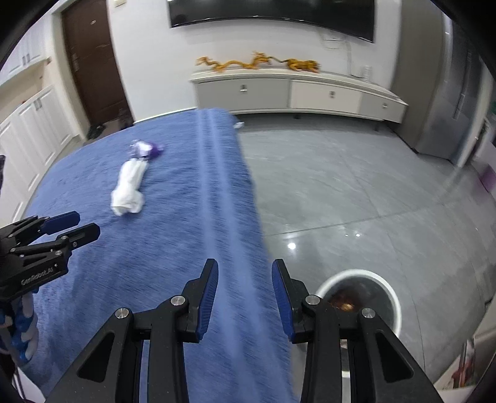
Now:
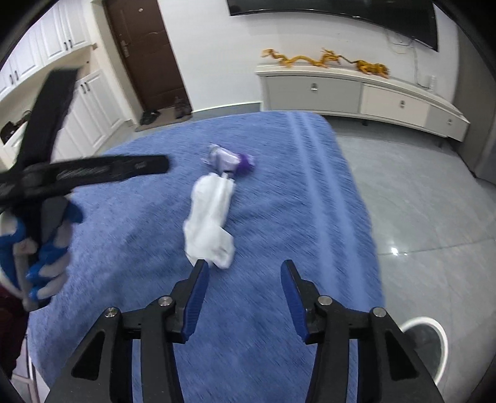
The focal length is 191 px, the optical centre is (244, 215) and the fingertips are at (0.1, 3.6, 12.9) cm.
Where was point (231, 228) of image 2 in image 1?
[143, 191]
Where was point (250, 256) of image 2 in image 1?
[152, 205]
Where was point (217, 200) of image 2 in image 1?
[133, 173]
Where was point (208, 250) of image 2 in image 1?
[124, 201]
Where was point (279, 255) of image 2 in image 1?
[171, 201]
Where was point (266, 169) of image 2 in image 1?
[171, 152]
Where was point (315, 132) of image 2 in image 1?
[214, 121]
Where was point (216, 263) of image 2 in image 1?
[129, 210]
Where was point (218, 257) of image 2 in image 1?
[131, 207]
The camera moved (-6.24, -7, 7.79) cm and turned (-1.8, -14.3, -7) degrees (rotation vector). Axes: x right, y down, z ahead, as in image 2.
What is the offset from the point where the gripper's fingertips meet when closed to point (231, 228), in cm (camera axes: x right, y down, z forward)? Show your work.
In image 1: (143, 191)
Lens distortion: too large to triangulate
Depth by eye ≈ 19.6 cm
Right of the camera = (x - centre x) * depth / focal length = (231 - 244) * 19.6 / 191 = -1.3 cm
Down from the camera = (y - centre y) * depth / focal length = (228 - 215) * 19.6 / 191 = 1.3 cm
From the fingertips = (right, down, depth) - fingertips = (-1.3, 1.3, 19.6) - (0.1, 3.6, 12.9) = (-1.4, -2.3, 6.7) cm
If I closed now, would that point be between the fingertips? no
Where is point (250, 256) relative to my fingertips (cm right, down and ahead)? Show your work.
In image 1: (152, 205)
Lens distortion: small
Without the rotation = (152, 205) rotated by (1.8, 14.3, 7) degrees = (207, 192)
Shift in y = 192 - 256 = -64 px
Pixels from centre = 192 - 215 = -23 px
Depth = (focal length * move down - pixels from centre * move ahead) / shift = (191 * (-7) - (-23) * 7.79) / (-64) = (-1337 - (-179.17)) / (-64) = -1157.83 / (-64) = 18.1 cm
Right of the camera = (x - centre x) * depth / focal length = (250 - 244) * 18.1 / 191 = 0.6 cm
Down from the camera = (y - centre y) * depth / focal length = (256 - 215) * 18.1 / 191 = 3.9 cm
From the fingertips = (right, down, depth) - fingertips = (0.6, 3.9, 18.1) - (0.1, 3.6, 12.9) = (0.5, 0.3, 5.2) cm
If I closed now, would that point be between the fingertips? no
